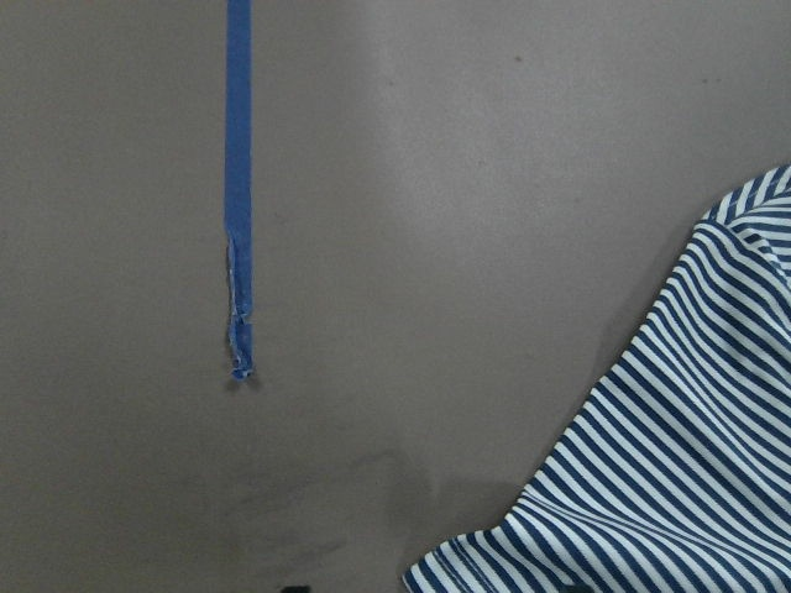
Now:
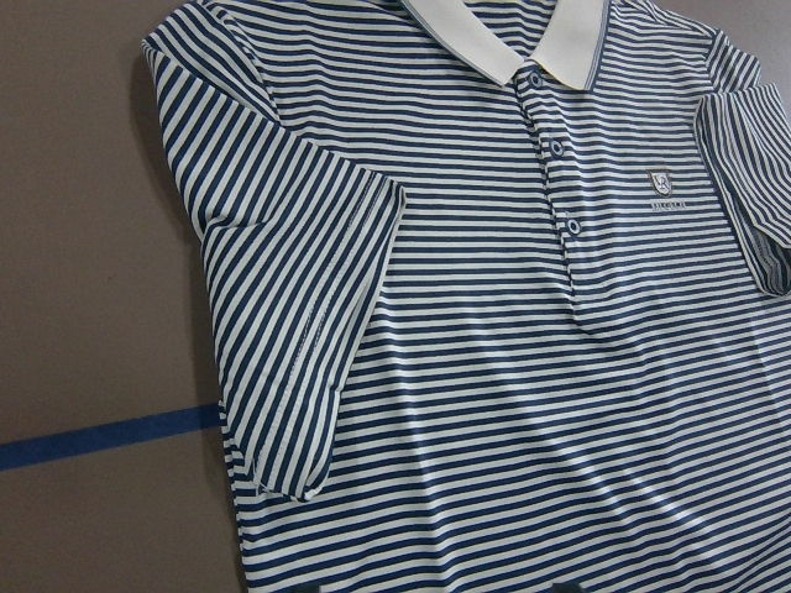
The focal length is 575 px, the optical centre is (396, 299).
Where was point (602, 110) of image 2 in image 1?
out of view
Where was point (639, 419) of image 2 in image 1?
out of view
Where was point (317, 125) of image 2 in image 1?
out of view
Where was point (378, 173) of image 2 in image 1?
out of view
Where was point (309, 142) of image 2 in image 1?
out of view
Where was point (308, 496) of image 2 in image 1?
out of view
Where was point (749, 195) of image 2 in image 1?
out of view
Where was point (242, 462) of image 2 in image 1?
out of view
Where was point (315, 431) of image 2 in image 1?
out of view
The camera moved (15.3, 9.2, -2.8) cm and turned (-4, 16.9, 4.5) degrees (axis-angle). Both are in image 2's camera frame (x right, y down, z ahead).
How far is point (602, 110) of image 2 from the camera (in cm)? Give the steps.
Same point in image 1: out of view, so can't triangulate
Depth by eye: about 39.1 cm
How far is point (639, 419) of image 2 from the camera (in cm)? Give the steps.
Same point in image 1: out of view, so can't triangulate
Depth by eye: about 33.3 cm
